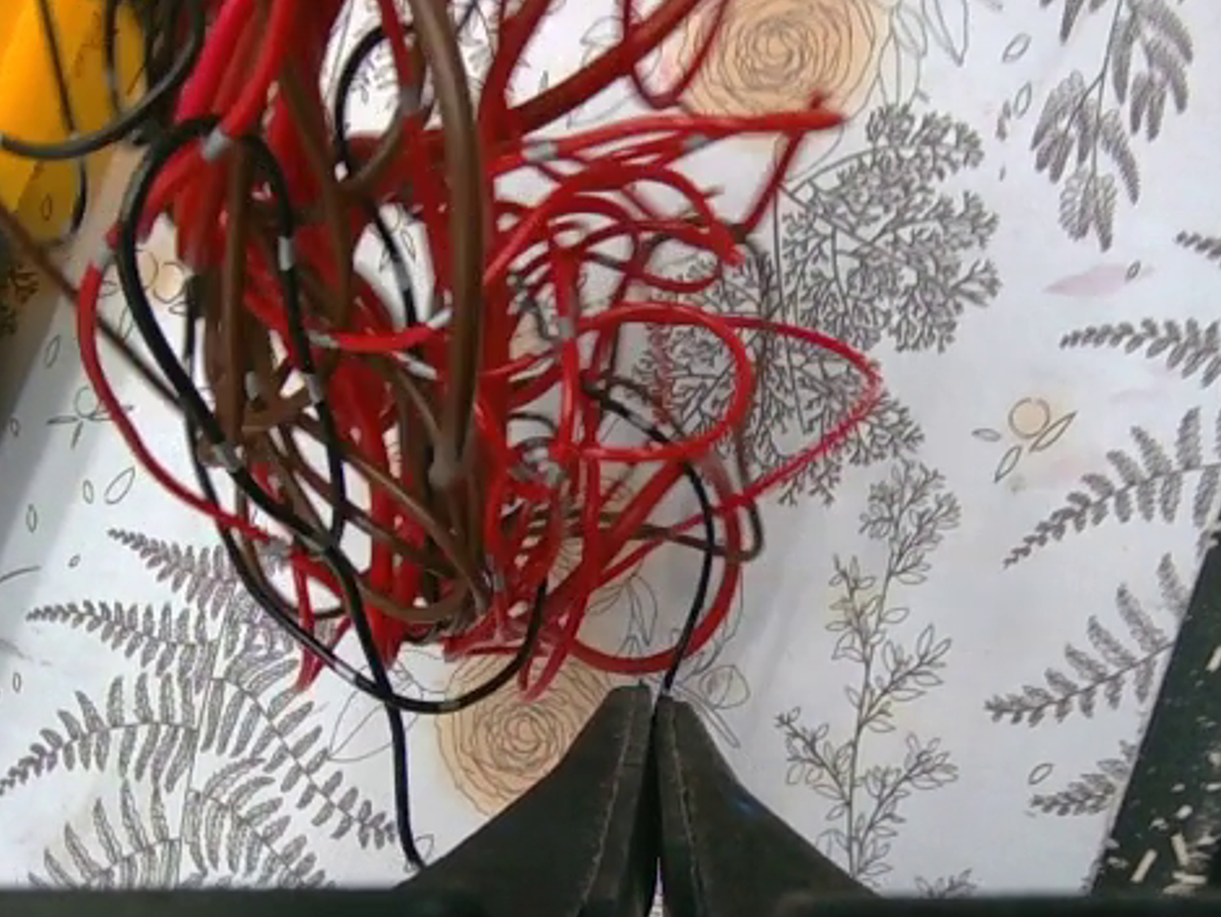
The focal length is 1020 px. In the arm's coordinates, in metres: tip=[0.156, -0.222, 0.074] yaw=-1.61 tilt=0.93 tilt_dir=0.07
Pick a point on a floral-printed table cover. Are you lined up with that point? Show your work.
Floral-printed table cover: pixel (1056, 216)
Where the gripper would land if lowered straight down: (698, 699)
Gap right in the image ≈ 0.069 m
Gap up in the image ≈ 0.093 m
Image right, in the arm's axes = (cos(yaw), sin(yaw)) = (cos(-1.61), sin(-1.61)) = (-0.039, -0.999)
Image up, in the arm's axes = (-sin(yaw), cos(yaw)) = (0.999, -0.039)
Move = gap right × image right + gap up × image up = 0.069 × (-0.039, -0.999) + 0.093 × (0.999, -0.039) = (0.090, -0.073) m
Target = tip + move = (0.156, -0.222) + (0.090, -0.073) = (0.246, -0.295) m
Length of the move = √(0.090² + (-0.073)²) = 0.116 m
Lined up (within 0.02 m)? 0.116 ≥ 0.02, so no
